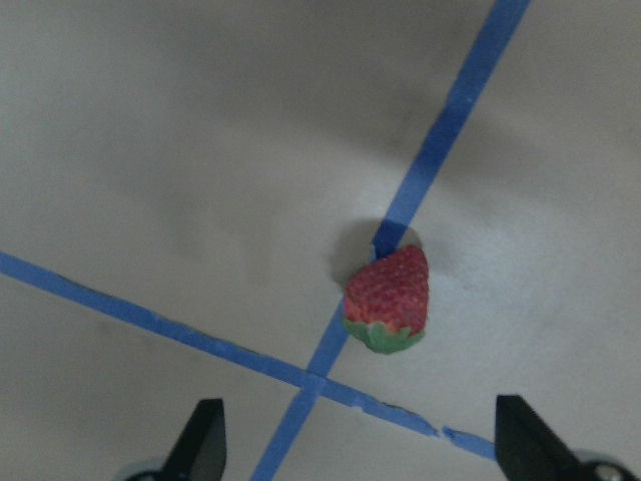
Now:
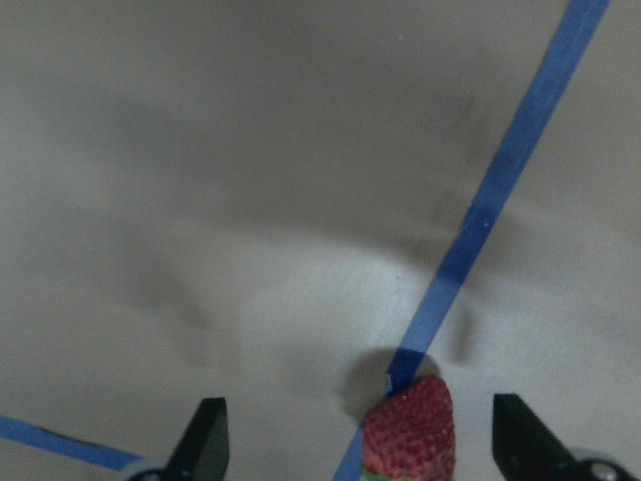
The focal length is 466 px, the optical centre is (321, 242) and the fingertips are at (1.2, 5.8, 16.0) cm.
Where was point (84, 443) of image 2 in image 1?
[98, 293]
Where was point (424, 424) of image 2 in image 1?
[399, 278]
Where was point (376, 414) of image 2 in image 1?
[358, 274]
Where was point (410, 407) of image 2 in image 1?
[388, 265]
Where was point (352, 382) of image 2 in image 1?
[339, 249]
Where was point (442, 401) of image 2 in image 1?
[418, 264]
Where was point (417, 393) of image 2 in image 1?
[396, 256]
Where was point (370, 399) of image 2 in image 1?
[355, 267]
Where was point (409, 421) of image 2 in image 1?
[386, 275]
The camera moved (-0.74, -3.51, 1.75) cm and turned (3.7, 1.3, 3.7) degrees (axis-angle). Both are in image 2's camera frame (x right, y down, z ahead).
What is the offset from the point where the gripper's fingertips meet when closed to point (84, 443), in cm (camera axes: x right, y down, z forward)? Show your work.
Match in image 1: (98, 293)
Lens distortion: small
Without the rotation = (98, 293) rotated by (-3.7, -1.3, -3.7) degrees = (87, 339)
Disparity in y = 339 - 443 = -104 px
Pixels from centre = 339 - 242 = 97 px
Depth = (focal length * move down - pixels from centre * move ahead) / disparity = (466 * (-3.51) - 97 * 1.75) / (-104) = (-1635.66 - 169.75) / (-104) = -1805.41 / (-104) = 17.4 cm
Right of the camera = (x - centre x) * depth / focal length = (84 - 321) * 17.4 / 466 = -8.8 cm
Down from the camera = (y - centre y) * depth / focal length = (443 - 242) * 17.4 / 466 = 7.5 cm
From the fingertips = (right, down, depth) - fingertips = (-8.8, 7.5, 17.4) - (1.2, 5.8, 16.0) = (-10.0, 1.7, 1.4) cm
Between the fingers? no
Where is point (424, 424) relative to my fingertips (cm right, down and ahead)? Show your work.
Match in image 1: (399, 278)
Lens distortion: small
Without the rotation = (399, 278) rotated by (-3.7, -1.3, -3.7) degrees = (392, 303)
Disparity in y = 303 - 424 = -121 px
Pixels from centre = 303 - 242 = 61 px
Depth = (focal length * move down - pixels from centre * move ahead) / disparity = (466 * (-3.51) - 61 * 1.75) / (-121) = (-1635.66 - 106.75) / (-121) = -1742.41 / (-121) = 14.4 cm
Right of the camera = (x - centre x) * depth / focal length = (424 - 321) * 14.4 / 466 = 3.2 cm
Down from the camera = (y - centre y) * depth / focal length = (424 - 242) * 14.4 / 466 = 5.6 cm
From the fingertips = (right, down, depth) - fingertips = (3.2, 5.6, 14.4) - (1.2, 5.8, 16.0) = (2.0, -0.2, -1.6) cm
Between the fingers? yes
